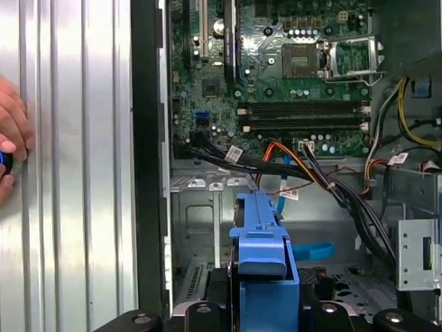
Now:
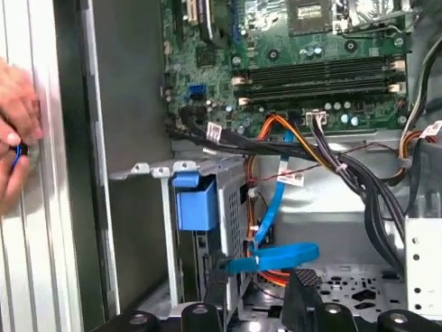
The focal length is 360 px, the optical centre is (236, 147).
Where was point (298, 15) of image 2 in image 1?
[291, 63]
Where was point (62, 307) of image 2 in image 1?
[36, 326]
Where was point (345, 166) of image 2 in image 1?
[333, 184]
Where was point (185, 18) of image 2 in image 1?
[196, 53]
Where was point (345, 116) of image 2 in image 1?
[325, 145]
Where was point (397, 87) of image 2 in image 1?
[365, 125]
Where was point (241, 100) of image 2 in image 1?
[246, 128]
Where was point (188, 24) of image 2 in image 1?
[199, 59]
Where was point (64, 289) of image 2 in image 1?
[40, 307]
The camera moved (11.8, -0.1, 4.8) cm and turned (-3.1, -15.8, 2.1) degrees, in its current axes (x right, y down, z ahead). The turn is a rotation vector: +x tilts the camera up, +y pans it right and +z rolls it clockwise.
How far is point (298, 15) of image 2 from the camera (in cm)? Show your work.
Same point in image 1: (291, 63)
Lens distortion: small
With the camera's turn undone = (291, 63) rotated by (3.1, 15.8, -2.1) degrees = (398, 30)
Parallax in x = 398 - 298 = 100 px
Pixels from centre = 398 - 236 = 162 px
Depth = (focal length * move right - pixels from centre * move ahead) / parallax = (360 * 11.8 - 162 * 4.8) / 100 = (4248 - 777.6) / 100 = 3470.4 / 100 = 34.7 cm
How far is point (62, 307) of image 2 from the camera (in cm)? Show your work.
Same point in image 1: (36, 326)
Lens distortion: small
With the camera's turn undone = (36, 326) rotated by (3.1, 15.8, -2.1) degrees = (160, 291)
Parallax in x = 160 - 62 = 98 px
Pixels from centre = 160 - 236 = -76 px
Depth = (focal length * move right - pixels from centre * move ahead) / parallax = (360 * 11.8 - (-76) * 4.8) / 98 = (4248 - (-364.8)) / 98 = 4612.8 / 98 = 47.1 cm
